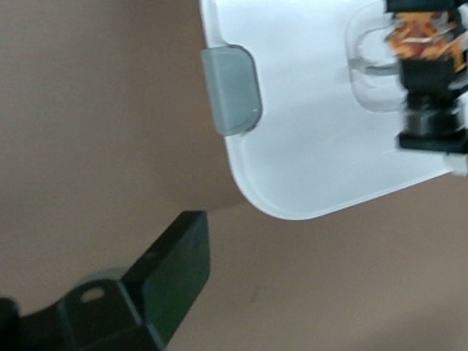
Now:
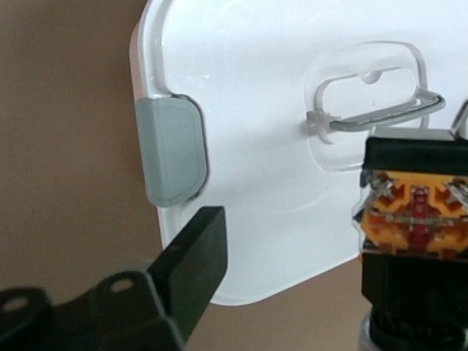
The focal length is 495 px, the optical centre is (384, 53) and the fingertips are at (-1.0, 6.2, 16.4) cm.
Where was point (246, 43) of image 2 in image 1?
[289, 0]
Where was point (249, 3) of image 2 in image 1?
out of view
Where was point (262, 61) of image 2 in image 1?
[305, 15]
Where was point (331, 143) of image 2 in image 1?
[373, 87]
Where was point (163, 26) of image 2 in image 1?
out of view
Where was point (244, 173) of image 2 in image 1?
[294, 109]
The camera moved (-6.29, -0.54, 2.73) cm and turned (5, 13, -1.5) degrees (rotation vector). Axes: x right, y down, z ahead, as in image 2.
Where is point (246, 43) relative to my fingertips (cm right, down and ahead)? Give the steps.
Same point in image 1: (289, 0)
Lens distortion: small
Without the rotation = (289, 0) rotated by (-5, -13, 1.5) degrees = (167, 37)
Parallax in x = 167 − 246 = -79 px
Pixels from centre = 167 − 384 = -217 px
Depth = (focal length × move right − pixels from centre × move ahead) ÷ parallax = (495 × (-6.29) − (-217) × 2.73) ÷ (-79) = (-3113.55 − (-592.41)) ÷ (-79) = -2521.14 ÷ (-79) = 31.9 cm
Right of the camera = (x − centre x) × depth ÷ focal length = (246 − 384) × 31.9 ÷ 495 = -8.9 cm
Down from the camera = (y − centre y) × depth ÷ focal length = (43 − 53) × 31.9 ÷ 495 = -0.6 cm
Offset = (right, down, depth) − fingertips = (-8.9, -0.6, 31.9) − (-1.0, 6.2, 16.4) = (-7.9, -6.8, 15.5) cm
Between the fingers? no
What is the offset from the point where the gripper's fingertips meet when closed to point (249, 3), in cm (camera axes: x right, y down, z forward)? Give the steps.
Same point in image 1: out of view, so can't triangulate
Estimated depth ≈ 32.1 cm
Right of the camera = (x − centre x) × depth ÷ focal length = (249 − 384) × 32.1 ÷ 495 = -8.8 cm
Down from the camera = (y − centre y) × depth ÷ focal length = (3 − 53) × 32.1 ÷ 495 = -3.2 cm
Offset = (right, down, depth) − fingertips = (-8.8, -3.2, 32.1) − (-1.0, 6.2, 16.4) = (-7.8, -9.4, 15.7) cm
Between the fingers? no
